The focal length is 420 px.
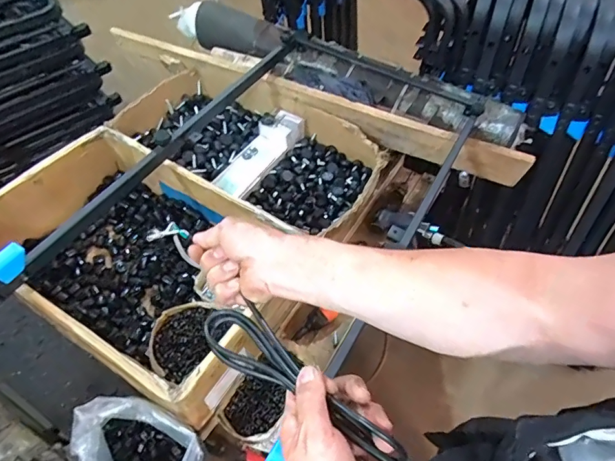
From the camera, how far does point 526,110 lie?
1.042m

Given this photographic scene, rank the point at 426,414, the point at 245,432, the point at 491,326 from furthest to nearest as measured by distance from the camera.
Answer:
1. the point at 426,414
2. the point at 245,432
3. the point at 491,326

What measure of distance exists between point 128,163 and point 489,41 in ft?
2.926

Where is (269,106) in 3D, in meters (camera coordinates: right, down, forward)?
(-0.097, -0.321, 1.093)

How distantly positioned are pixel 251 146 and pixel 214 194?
0.246 m

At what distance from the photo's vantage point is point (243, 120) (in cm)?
112.2

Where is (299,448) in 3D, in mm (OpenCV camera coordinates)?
(-7, 178, 345)

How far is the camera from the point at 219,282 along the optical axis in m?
0.465

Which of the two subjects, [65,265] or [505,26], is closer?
[65,265]

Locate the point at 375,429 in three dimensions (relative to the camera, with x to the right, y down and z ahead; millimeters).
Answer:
(56, 166, 353)

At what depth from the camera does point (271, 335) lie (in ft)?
1.440

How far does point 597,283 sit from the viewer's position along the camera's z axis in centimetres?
32.1

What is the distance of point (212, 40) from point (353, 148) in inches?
22.62

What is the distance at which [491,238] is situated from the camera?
1966 millimetres

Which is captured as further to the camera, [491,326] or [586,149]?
[586,149]

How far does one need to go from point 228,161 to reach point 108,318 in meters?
0.454

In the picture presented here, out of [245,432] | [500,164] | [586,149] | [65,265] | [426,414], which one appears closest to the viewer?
[245,432]

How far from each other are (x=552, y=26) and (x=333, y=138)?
1.789 feet

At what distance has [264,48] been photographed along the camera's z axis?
3.815ft

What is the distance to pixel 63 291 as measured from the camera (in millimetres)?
828

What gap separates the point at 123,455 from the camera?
63.1 centimetres

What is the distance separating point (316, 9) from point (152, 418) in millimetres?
1253

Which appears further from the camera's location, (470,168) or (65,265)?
(470,168)
